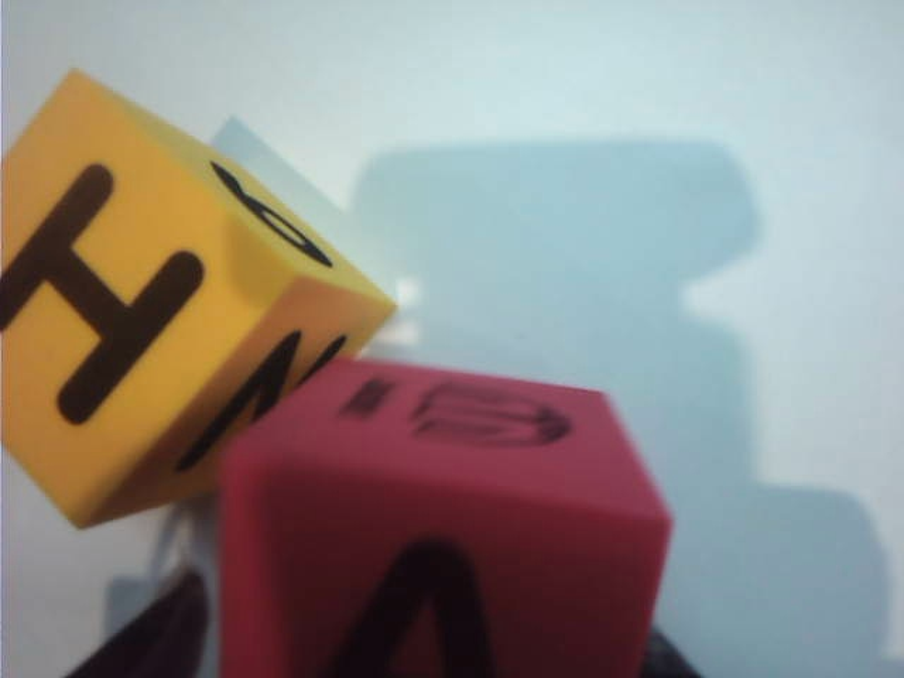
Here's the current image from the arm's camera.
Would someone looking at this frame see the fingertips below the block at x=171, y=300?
Yes.
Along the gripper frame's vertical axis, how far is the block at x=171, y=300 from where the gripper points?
Move the gripper 0.038 m up.
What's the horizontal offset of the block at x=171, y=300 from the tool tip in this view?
About 0.033 m to the left.
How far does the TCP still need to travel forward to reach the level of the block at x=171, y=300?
That'd be 0.018 m.
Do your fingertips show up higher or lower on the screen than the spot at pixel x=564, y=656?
In the image, the fingertips appear higher than the spot at pixel x=564, y=656.
